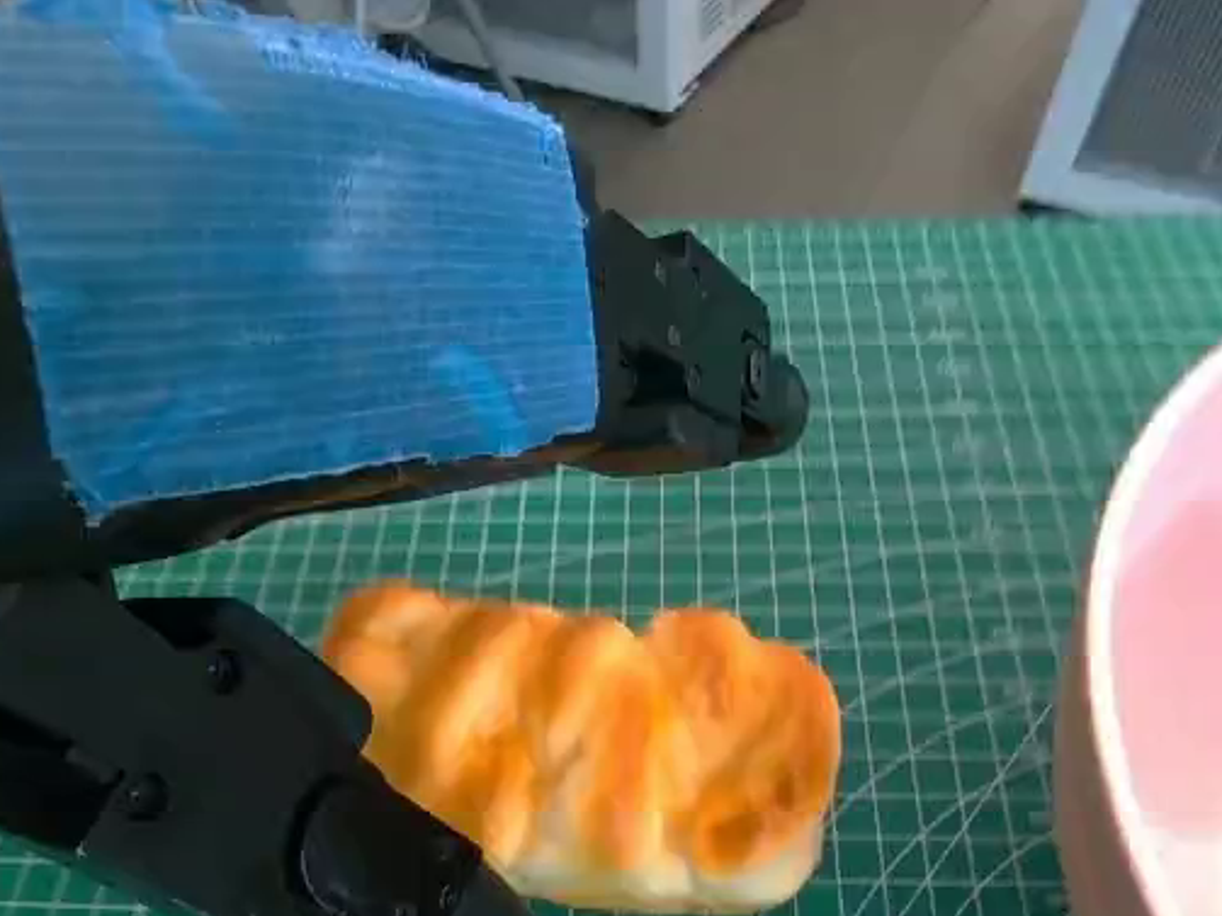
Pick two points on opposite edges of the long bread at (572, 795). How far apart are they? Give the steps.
True span ≈ 6.0 cm
Edges: (563, 905), (589, 613)
Span in the image = sqrt((589 - 563)^2 + (905 - 613)^2) = 293 px
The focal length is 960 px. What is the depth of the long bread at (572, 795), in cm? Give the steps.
Distance from the camera = focal length * true span / span in the image = 960 * 6.0 / 293 = 19.7 cm
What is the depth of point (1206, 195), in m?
1.11
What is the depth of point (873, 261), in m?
0.32
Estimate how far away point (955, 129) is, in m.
1.32
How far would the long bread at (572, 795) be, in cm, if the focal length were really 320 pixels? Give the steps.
Distance from the camera = focal length * true span / span in the image = 320 * 6.0 / 293 = 6.6 cm
